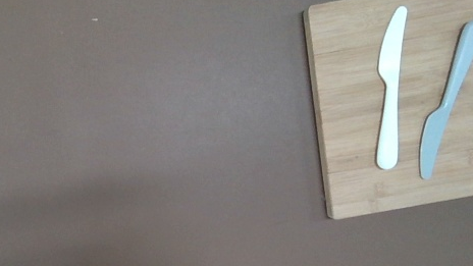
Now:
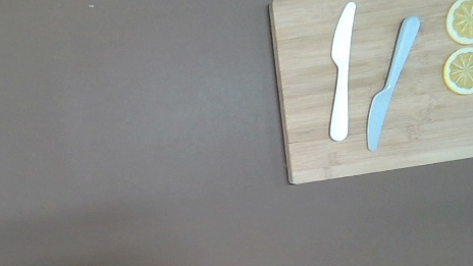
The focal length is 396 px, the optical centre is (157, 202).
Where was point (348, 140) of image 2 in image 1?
[397, 167]
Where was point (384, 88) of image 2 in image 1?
[441, 106]
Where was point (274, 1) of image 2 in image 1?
[310, 8]
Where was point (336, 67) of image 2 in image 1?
[384, 84]
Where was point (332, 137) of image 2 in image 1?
[379, 164]
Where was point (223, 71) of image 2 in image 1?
[251, 91]
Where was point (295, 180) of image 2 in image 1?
[335, 215]
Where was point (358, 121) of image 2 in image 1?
[409, 146]
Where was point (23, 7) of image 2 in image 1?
[16, 23]
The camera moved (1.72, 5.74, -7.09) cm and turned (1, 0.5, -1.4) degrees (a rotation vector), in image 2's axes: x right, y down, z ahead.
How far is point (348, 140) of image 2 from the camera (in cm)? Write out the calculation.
Match in image 1: (397, 167)
Lens distortion: small
With the camera's turn undone = (397, 167) rotated by (-1, -0.5, 1.4) degrees = (393, 180)
Disparity in x = 393 - 348 = 45 px
Pixels from centre = 393 - 157 = 236 px
Depth = (focal length × move right - pixels from centre × move ahead) / disparity = (396 × 1.72 - 236 × (-7.09)) / 45 = (681.12 - (-1673.24)) / 45 = 2354.36 / 45 = 52.3 cm
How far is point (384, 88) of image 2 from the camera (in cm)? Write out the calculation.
Match in image 1: (441, 106)
Lens distortion: small
With the camera's turn undone = (441, 106) rotated by (-1, -0.5, 1.4) degrees = (437, 121)
Disparity in x = 437 - 384 = 53 px
Pixels from centre = 437 - 157 = 280 px
Depth = (focal length × move right - pixels from centre × move ahead) / disparity = (396 × 1.72 - 280 × (-7.09)) / 53 = (681.12 - (-1985.2)) / 53 = 2666.32 / 53 = 50.3 cm
